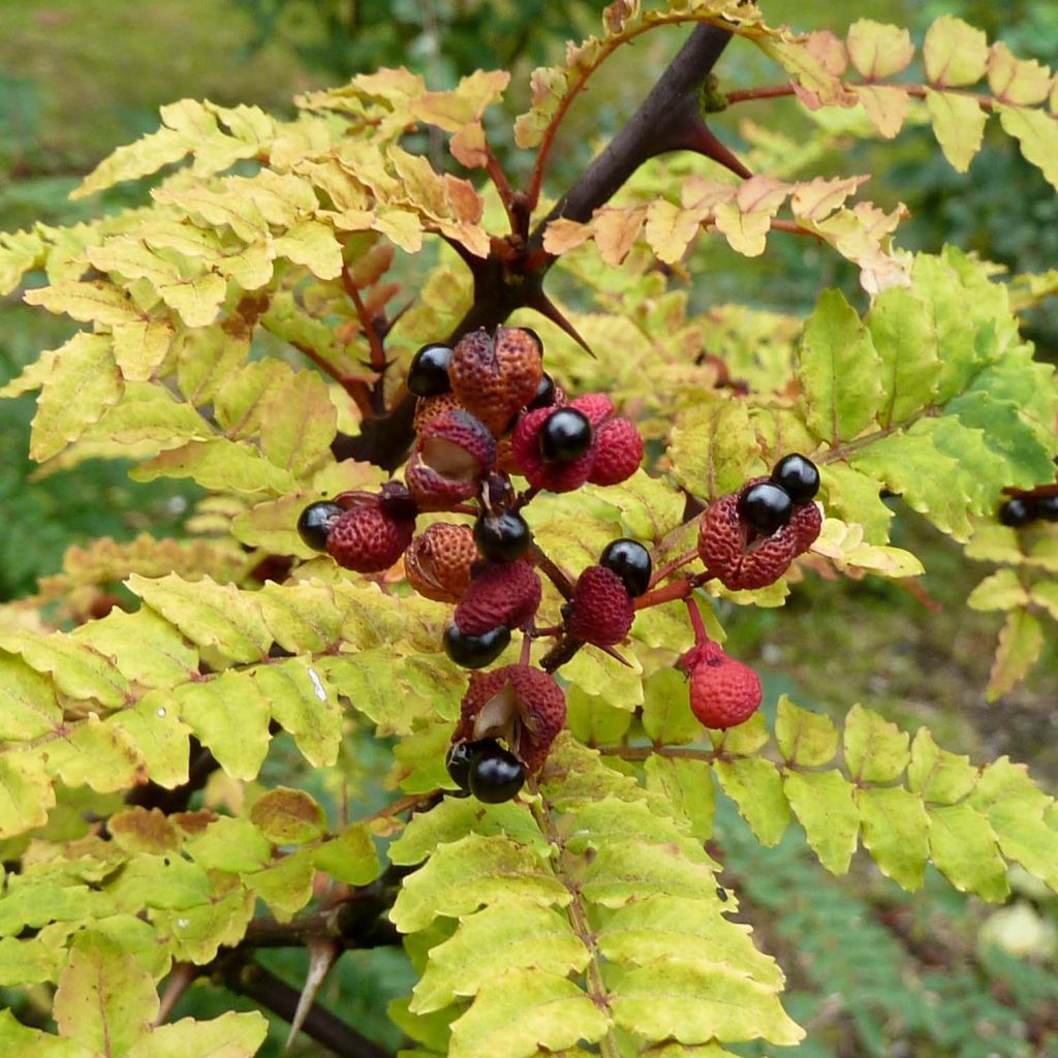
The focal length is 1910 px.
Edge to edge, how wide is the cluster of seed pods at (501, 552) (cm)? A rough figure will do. 3cm
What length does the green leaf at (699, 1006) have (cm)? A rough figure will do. 1cm
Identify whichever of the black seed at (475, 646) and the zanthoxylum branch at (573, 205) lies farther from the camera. the zanthoxylum branch
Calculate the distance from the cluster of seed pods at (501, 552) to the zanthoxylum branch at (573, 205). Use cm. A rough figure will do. 4cm
